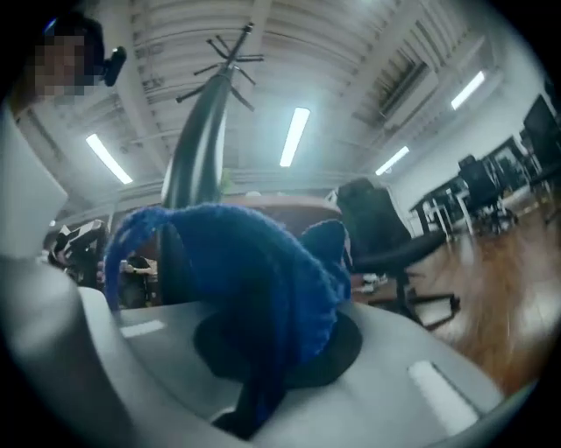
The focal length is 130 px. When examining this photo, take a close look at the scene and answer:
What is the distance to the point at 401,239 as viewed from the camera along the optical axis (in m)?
0.81

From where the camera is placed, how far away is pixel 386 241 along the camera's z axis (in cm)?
88.5

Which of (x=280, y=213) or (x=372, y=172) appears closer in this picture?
(x=280, y=213)

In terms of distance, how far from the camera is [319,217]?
1.334ft

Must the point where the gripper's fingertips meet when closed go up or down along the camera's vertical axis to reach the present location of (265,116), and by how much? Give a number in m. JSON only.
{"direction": "up", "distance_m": 1.893}

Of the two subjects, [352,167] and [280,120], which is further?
[352,167]

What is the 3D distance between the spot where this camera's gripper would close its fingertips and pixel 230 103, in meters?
2.57

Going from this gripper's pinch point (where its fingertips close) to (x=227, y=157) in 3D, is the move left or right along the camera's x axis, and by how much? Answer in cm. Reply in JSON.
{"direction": "left", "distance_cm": 123.5}

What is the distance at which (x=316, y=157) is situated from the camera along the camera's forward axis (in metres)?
3.22

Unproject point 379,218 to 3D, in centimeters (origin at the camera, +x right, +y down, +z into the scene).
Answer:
(78.0, -1.7, 93.4)

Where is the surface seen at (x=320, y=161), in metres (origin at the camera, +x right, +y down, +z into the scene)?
(1.008, -1.619, 3.385)

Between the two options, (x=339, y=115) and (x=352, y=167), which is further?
(x=352, y=167)

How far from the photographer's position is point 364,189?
1.16 m

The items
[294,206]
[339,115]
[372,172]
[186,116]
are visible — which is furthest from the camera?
[372,172]

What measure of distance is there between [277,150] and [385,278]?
3.12 m

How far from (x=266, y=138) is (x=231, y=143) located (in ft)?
2.37

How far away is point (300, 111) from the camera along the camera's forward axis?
147.6 centimetres

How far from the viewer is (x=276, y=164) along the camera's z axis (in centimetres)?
326.3

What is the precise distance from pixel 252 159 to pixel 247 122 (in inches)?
44.60

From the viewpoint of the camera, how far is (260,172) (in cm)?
280.7

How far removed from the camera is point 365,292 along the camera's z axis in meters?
1.29

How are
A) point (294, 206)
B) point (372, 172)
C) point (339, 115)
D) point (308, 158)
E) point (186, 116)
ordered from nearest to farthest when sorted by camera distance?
point (294, 206)
point (186, 116)
point (339, 115)
point (308, 158)
point (372, 172)

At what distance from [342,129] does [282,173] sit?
1.59m

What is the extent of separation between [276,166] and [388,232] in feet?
10.02

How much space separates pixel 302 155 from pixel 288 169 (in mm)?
554

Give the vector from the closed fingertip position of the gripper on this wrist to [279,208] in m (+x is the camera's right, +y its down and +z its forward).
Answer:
(-0.002, -0.078, 0.175)

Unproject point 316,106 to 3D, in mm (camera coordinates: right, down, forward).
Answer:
(598, -2055, 1905)
